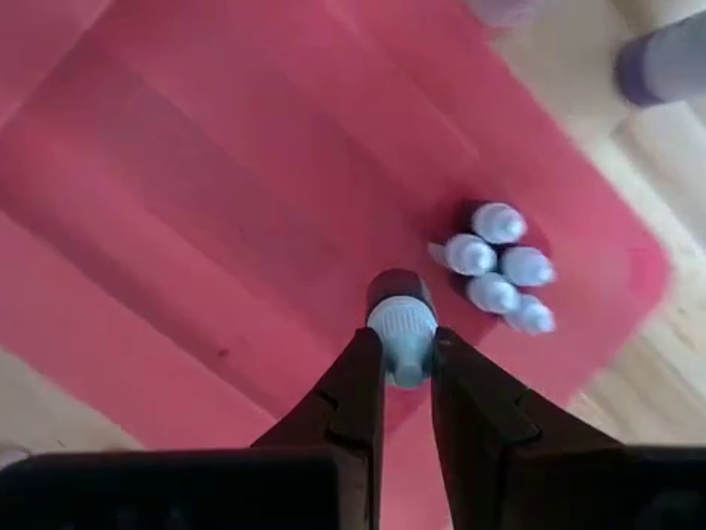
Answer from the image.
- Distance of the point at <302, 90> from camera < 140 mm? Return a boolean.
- False
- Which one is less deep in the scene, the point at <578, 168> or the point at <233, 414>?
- The point at <578, 168>
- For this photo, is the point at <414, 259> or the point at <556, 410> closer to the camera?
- The point at <556, 410>
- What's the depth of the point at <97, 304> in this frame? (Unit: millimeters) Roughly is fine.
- About 223 mm
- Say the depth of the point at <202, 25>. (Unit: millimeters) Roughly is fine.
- About 208 mm
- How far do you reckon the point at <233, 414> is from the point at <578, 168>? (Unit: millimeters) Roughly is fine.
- About 195 mm
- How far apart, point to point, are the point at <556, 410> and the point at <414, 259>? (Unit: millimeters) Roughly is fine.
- About 174 mm
